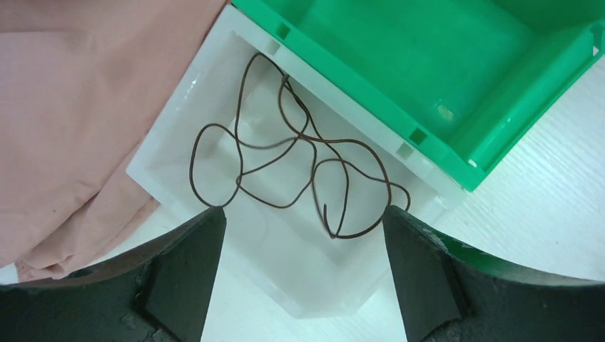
Which side of the image would the pink cloth seen at (97, 55) move toward on its way to the white bin seen at (316, 272), the left or the right?
Right
In the frame, are the jaws right or left of the green plastic bin seen at (456, 67)?
Left
Going by the picture alone, is the pink cloth seen at (97, 55) up or down from the white bin seen at (316, 272)? One word.
Up
